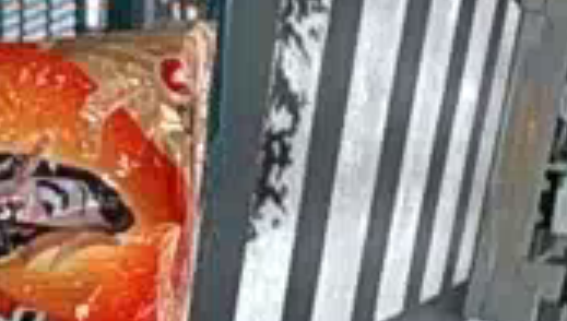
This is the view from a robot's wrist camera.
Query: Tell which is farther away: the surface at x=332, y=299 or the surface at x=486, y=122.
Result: the surface at x=486, y=122
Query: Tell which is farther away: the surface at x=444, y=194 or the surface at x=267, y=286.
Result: the surface at x=444, y=194
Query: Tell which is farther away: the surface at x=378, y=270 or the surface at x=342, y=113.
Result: the surface at x=378, y=270
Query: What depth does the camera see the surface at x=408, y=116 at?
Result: 4.01 m
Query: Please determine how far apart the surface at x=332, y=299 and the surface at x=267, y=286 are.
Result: 0.75 m
